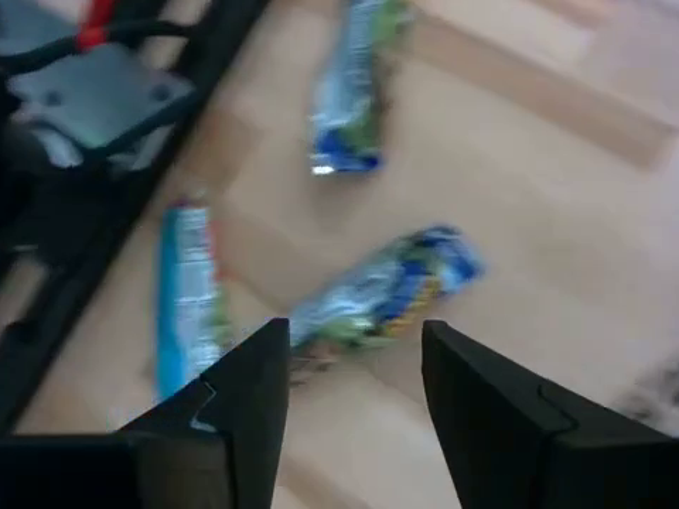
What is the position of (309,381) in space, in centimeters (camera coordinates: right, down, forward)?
(-1.5, 6.2, 22.2)

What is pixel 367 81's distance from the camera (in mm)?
209

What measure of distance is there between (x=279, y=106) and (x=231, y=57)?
3.7cm

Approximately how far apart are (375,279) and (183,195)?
0.113 m

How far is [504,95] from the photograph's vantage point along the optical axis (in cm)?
22.3

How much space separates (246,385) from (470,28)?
0.721 feet

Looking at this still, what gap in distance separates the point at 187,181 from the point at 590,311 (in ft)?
0.674

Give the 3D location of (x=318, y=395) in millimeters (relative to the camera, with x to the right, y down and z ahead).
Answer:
(-10, 68, 221)

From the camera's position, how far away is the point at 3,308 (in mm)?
246

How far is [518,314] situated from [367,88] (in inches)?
4.86

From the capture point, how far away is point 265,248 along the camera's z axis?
0.758 ft

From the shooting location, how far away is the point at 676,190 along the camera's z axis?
20.9 centimetres

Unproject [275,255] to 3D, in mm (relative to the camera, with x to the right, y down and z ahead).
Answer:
(-33, 0, 230)

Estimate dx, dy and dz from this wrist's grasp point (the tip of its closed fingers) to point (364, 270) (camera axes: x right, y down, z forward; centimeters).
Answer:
(0.7, -1.2, 10.6)

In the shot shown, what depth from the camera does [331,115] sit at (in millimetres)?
210

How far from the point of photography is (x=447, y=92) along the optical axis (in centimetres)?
22.7

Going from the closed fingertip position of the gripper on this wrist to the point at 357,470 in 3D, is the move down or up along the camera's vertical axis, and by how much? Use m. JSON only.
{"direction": "down", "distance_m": 0.081}

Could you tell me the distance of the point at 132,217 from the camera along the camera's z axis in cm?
23.3

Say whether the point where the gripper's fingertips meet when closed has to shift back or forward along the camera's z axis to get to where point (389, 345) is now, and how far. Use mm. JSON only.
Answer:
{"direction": "forward", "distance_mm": 109}

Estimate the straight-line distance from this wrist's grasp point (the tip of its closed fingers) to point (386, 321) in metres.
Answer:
0.093

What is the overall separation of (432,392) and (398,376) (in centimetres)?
12.4

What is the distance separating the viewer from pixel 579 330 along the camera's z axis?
0.208 m
